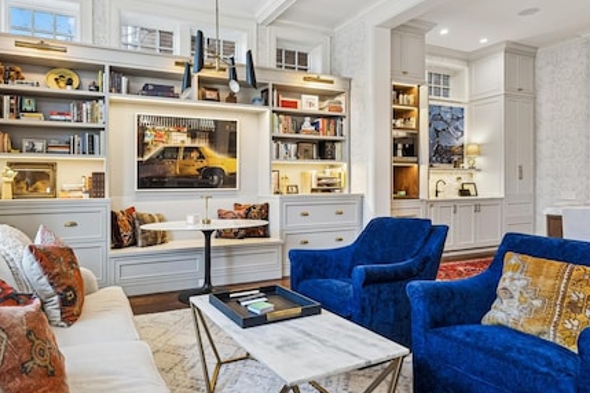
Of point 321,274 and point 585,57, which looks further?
point 585,57

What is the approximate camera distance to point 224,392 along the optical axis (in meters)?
2.12

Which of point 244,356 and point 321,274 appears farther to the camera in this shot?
point 321,274

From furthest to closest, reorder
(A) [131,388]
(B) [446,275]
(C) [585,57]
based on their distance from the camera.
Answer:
(C) [585,57], (B) [446,275], (A) [131,388]

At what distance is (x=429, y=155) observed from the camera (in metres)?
6.70

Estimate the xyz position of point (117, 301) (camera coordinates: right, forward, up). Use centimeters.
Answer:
(-103, 227, -61)

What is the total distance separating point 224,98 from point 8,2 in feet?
7.73

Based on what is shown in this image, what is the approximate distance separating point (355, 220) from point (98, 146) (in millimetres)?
3022

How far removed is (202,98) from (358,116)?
75.1 inches

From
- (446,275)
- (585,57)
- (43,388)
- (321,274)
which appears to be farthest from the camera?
(585,57)

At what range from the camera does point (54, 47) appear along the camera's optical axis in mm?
3535

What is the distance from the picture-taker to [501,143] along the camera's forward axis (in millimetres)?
6509

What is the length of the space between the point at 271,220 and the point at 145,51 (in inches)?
89.6

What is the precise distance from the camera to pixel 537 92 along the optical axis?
267 inches

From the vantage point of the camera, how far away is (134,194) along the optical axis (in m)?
4.24

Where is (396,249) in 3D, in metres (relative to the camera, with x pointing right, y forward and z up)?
(0.70, 3.00, -0.37)

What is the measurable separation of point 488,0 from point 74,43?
4.45 meters

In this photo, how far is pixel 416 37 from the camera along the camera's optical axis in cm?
530

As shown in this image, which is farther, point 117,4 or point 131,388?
point 117,4

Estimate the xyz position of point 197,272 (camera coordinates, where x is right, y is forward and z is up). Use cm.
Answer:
(-102, 413, -78)

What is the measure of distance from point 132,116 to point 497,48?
539cm

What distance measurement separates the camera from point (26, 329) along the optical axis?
1061 mm

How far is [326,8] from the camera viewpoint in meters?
4.79
